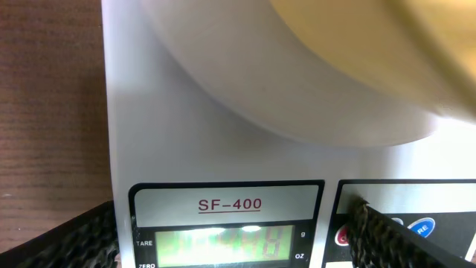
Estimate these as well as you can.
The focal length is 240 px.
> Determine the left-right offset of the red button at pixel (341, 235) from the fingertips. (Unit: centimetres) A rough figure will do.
Right by 4 centimetres.
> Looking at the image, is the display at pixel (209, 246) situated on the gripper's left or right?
Left.
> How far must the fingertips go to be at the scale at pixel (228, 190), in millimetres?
About 20 millimetres.
